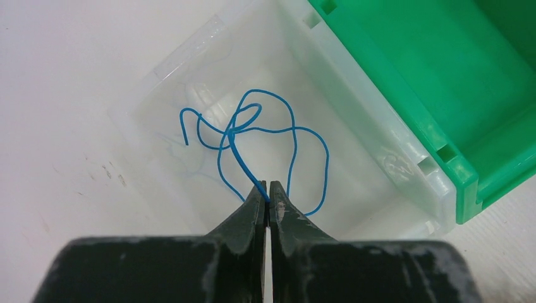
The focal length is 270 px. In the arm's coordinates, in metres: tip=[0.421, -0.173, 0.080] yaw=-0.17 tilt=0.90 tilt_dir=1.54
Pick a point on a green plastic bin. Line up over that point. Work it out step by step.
Green plastic bin: at (444, 52)
Where the gripper would land: (283, 176)
Error right in the picture ≈ 0.116 m
Error up in the picture ≈ 0.090 m
Picture right, in the arm's axes = (cos(yaw), sin(yaw)) = (cos(-0.17), sin(-0.17)) = (0.986, -0.169)
Picture up, in the arm's axes = (-sin(yaw), cos(yaw)) = (0.169, 0.986)
Move = error right · picture right + error up · picture up = 0.116 · (0.986, -0.169) + 0.090 · (0.169, 0.986) = (0.130, 0.069) m
Target = tip + move = (0.421, -0.173) + (0.130, 0.069) = (0.551, -0.104) m
Length of the move = √(0.130² + 0.069²) = 0.147 m
Already lined up (within 0.02 m)? 0.147 ≥ 0.02, so no
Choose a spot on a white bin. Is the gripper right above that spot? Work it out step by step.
White bin: at (267, 47)
Where the gripper would land: (283, 176)
Error right in the picture ≈ -0.007 m
Error up in the picture ≈ 0.090 m
Picture right, in the arm's axes = (cos(yaw), sin(yaw)) = (cos(-0.17), sin(-0.17)) = (0.986, -0.169)
Picture up, in the arm's axes = (-sin(yaw), cos(yaw)) = (0.169, 0.986)
Move = error right · picture right + error up · picture up = -0.007 · (0.986, -0.169) + 0.090 · (0.169, 0.986) = (0.008, 0.090) m
Target = tip + move = (0.421, -0.173) + (0.008, 0.090) = (0.429, -0.083) m
Length of the move = √(0.008² + 0.090²) = 0.090 m
Lined up (within 0.02 m)? 0.090 ≥ 0.02, so no
